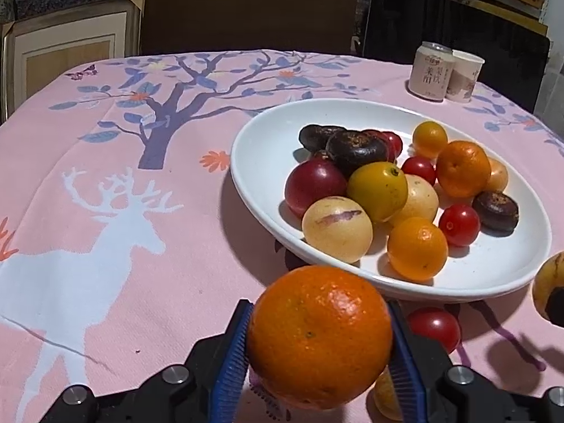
(1) Does the large orange at x=320, y=326 miss out on being the more distant of it and the dark wrinkled fruit at x=498, y=212 from the lens?
Solution: yes
(2) If they were exactly equal in size, which would fill less of the frame: the dark wrinkled fruit at x=498, y=212 or the large orange at x=320, y=326?
Solution: the dark wrinkled fruit
(3) Does moving the large orange at x=320, y=326 rightward, as the camera sees it, eat into the gap between it and the dark wrinkled fruit at x=498, y=212?
Solution: yes
(4) Suppose the large orange at x=320, y=326 was accidentally set down in the dark wrinkled fruit at x=498, y=212's spot. To return it, should it go left or right in this view?
Solution: left
